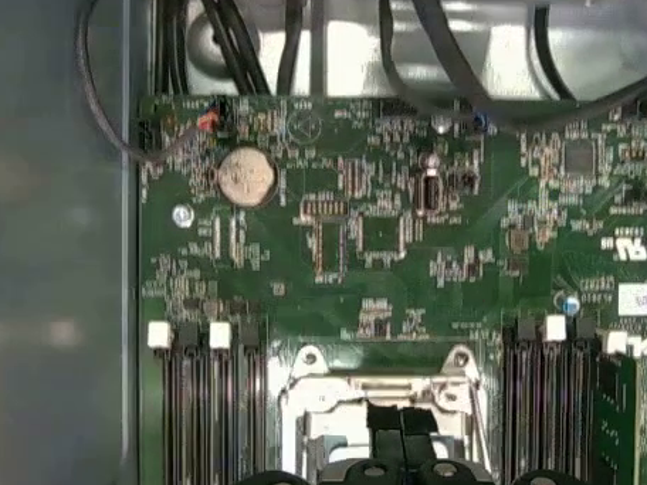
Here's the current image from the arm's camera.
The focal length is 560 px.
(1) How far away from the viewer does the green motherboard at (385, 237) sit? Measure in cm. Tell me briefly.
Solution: I'd estimate 20.8 cm.
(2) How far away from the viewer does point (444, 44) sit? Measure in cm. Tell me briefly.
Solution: I'd estimate 14.3 cm.
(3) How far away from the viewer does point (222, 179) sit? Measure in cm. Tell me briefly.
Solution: I'd estimate 20.3 cm.
